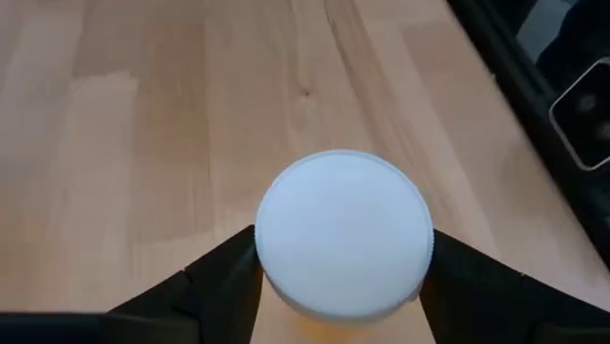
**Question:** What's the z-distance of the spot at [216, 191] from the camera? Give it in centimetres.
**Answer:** 20.0 centimetres.

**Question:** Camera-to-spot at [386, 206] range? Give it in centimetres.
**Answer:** Looks like 9.4 centimetres.

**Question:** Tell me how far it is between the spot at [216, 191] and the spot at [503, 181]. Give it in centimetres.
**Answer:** Looks like 15.6 centimetres.

